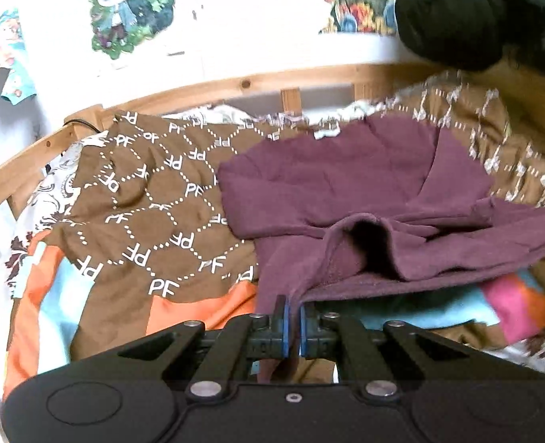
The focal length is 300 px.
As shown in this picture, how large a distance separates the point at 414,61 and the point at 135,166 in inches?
30.44

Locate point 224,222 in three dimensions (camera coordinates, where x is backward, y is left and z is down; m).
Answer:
(-0.443, 0.072, 0.001)

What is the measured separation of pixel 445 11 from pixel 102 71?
0.820 metres

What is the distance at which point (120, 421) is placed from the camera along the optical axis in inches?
1.73

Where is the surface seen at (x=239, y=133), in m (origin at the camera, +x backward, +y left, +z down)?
(-0.609, 0.072, -0.185)

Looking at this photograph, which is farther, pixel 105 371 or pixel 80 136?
pixel 80 136

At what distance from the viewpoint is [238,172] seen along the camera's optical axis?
0.515m

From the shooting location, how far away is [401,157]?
0.498m

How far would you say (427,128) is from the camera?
527mm

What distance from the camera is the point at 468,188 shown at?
0.394 meters

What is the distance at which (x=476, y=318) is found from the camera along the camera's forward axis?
0.216 metres

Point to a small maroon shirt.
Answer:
(331, 191)

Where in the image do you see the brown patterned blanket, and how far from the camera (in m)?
(151, 211), 0.407 m

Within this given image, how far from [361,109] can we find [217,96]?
1.160 feet

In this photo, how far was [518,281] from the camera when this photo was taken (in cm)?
22.3

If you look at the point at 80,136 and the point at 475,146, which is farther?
the point at 80,136

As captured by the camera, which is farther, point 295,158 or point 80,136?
point 80,136

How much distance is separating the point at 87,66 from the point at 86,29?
0.109 metres

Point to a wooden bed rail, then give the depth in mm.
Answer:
(219, 89), 666 mm

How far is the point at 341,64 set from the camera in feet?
2.213

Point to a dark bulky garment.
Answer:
[503, 11]
